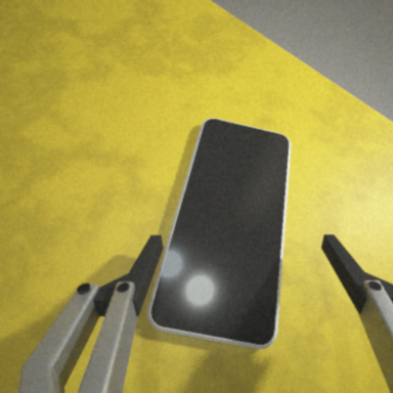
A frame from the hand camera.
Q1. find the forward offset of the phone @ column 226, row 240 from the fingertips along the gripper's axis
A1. 0.8 centimeters

